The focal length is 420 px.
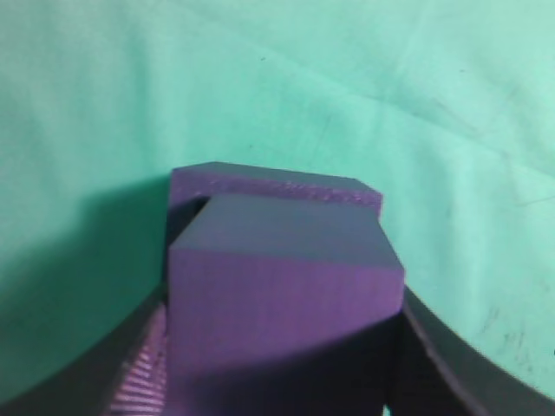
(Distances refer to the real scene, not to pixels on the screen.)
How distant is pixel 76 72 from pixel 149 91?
0.043m

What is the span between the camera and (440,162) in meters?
0.239

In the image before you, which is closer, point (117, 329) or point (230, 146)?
point (117, 329)

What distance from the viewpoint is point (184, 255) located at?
3.73 inches

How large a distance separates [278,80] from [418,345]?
18.2 cm

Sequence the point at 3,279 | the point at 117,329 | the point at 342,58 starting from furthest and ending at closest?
1. the point at 3,279
2. the point at 342,58
3. the point at 117,329

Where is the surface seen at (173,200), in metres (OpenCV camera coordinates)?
(-0.041, 0.003, 0.165)

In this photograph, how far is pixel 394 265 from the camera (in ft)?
0.320

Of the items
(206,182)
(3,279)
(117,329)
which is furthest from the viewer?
(3,279)

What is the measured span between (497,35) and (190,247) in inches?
8.48

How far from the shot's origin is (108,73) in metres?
0.245

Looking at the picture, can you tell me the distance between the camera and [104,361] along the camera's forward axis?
0.255 ft

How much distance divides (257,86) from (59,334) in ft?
0.627

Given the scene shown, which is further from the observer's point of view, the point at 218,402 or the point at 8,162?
the point at 8,162

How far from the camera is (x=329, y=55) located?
0.778ft

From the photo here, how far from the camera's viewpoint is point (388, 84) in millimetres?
237

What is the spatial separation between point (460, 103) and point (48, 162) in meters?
0.238

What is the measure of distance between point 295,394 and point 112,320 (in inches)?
7.53

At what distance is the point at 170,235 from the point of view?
0.166m

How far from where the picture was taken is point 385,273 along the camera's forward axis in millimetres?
95

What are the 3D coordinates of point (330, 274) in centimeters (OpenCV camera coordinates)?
(1.1, 1.8, 9.5)

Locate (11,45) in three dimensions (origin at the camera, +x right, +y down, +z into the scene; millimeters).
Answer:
(-155, -85, 247)

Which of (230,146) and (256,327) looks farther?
(230,146)
